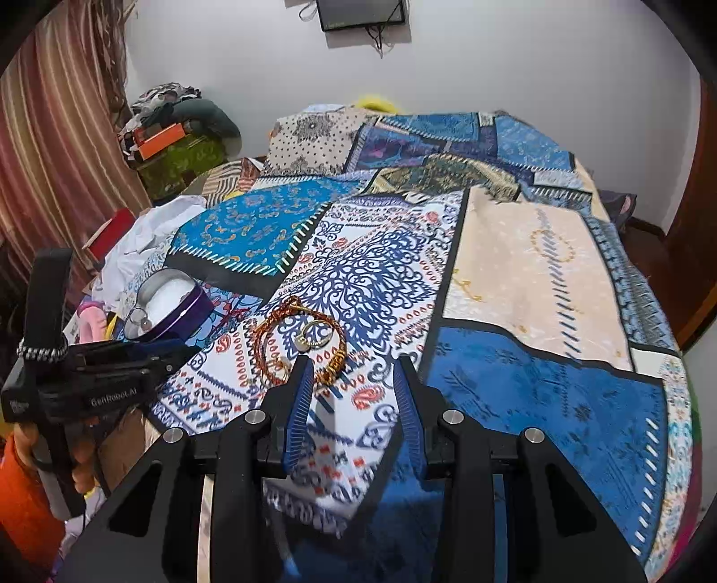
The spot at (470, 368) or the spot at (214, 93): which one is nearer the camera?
Should be the spot at (470, 368).
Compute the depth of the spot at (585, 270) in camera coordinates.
Around 19.1 centimeters.
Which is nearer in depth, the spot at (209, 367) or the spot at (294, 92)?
The spot at (209, 367) is closer.
